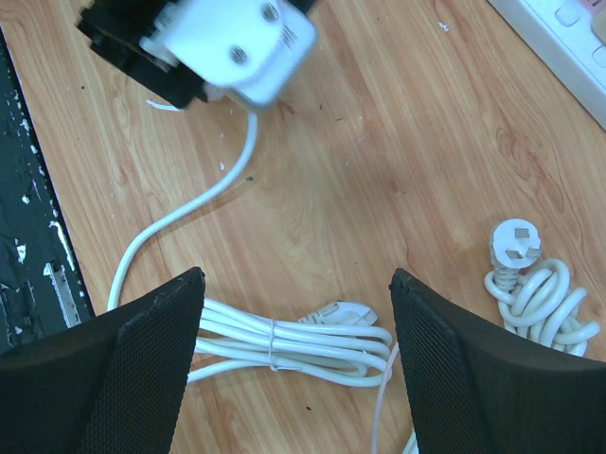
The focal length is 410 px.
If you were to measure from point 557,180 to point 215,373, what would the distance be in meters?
0.31

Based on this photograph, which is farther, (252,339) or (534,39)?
(534,39)

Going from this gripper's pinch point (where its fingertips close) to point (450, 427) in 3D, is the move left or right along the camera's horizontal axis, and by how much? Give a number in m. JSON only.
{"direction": "right", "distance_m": 0.033}

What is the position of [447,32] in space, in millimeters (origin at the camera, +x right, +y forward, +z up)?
(121, 336, 164)

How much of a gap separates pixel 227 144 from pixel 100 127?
10.9 centimetres

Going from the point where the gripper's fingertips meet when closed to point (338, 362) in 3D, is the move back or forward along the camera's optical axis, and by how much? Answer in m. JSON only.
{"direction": "forward", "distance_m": 0.146}

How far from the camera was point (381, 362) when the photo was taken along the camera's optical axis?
0.954 ft

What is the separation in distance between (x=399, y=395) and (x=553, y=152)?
230 millimetres

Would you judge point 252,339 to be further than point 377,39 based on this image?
No

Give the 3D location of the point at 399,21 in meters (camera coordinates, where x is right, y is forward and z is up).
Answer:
(0.081, 0.339, 0.174)

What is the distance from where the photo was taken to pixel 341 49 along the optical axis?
1.114 feet

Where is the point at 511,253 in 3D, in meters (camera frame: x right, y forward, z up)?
(0.146, 0.280, -0.019)

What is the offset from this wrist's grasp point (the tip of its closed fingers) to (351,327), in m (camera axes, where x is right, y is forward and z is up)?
(0.037, 0.138, -0.052)

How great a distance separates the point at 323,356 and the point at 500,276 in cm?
14.3

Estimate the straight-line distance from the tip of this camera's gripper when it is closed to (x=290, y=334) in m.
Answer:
0.15

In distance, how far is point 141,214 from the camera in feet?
1.10

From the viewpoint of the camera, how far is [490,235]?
0.946ft

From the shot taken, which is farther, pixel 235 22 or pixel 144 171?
pixel 144 171

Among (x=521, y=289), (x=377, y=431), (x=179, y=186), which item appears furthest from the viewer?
(x=179, y=186)

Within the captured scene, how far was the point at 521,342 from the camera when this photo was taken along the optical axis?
0.08m

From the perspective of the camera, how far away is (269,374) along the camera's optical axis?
317mm

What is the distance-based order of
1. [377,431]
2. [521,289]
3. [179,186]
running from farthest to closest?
[179,186]
[377,431]
[521,289]

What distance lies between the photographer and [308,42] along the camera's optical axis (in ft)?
0.52

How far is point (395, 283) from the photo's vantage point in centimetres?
14.6

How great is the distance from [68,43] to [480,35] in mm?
351

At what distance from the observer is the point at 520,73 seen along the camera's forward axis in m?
0.33

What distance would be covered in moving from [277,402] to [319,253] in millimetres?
119
